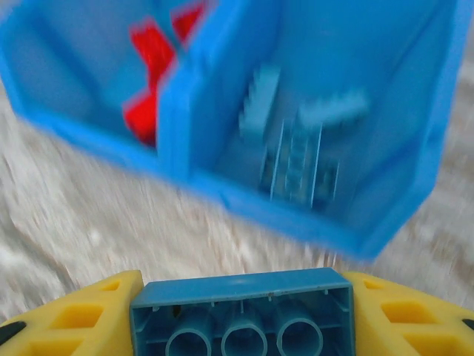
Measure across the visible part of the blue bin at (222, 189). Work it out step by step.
True size ≈ 28.9 cm
Edges: (46, 129), (446, 129)
Apparent size = 446 - 46 = 400 px
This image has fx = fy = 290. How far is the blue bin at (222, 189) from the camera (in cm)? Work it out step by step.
Depth = focal length × true size / apparent size = 290 × 28.9 / 400 = 21.0 cm
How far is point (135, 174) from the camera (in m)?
0.280
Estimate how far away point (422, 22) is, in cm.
25.4
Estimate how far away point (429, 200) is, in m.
0.259
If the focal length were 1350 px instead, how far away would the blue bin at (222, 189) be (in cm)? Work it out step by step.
Depth = focal length × true size / apparent size = 1350 × 28.9 / 400 = 97.5 cm
